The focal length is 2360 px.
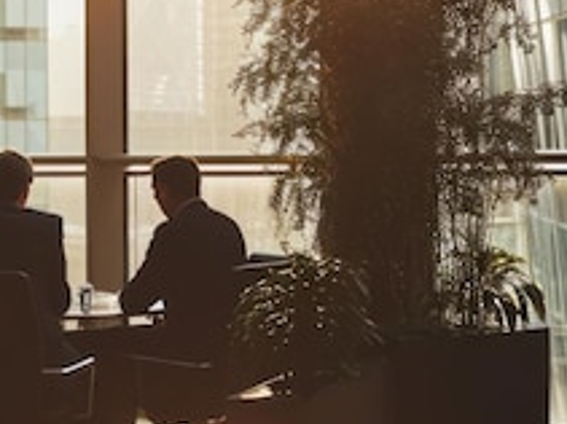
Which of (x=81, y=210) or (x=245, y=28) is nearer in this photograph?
(x=245, y=28)

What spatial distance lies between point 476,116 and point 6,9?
439 cm

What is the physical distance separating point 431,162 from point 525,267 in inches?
61.2

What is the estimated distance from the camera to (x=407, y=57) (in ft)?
29.9

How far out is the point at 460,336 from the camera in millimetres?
9244

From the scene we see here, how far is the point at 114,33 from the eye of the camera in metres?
12.4

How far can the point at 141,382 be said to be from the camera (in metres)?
8.74

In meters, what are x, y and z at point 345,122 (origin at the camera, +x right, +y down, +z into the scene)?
(0.24, -0.35, 9.17)

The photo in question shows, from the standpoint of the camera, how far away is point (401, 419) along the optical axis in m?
9.09

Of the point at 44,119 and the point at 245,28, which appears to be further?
the point at 44,119

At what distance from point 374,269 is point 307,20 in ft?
3.30

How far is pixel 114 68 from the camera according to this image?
40.5 ft

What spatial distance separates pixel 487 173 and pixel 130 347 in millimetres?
1623

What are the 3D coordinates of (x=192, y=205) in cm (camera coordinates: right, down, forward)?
(-34, -2, 877)

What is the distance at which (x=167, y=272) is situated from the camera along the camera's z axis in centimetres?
866

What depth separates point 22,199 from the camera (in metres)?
8.69

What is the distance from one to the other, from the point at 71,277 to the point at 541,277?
2939mm

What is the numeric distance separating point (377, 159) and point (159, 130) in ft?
10.7

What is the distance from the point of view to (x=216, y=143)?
11.9 m

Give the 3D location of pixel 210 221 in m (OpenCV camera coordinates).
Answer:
(-0.27, 0.03, 8.70)
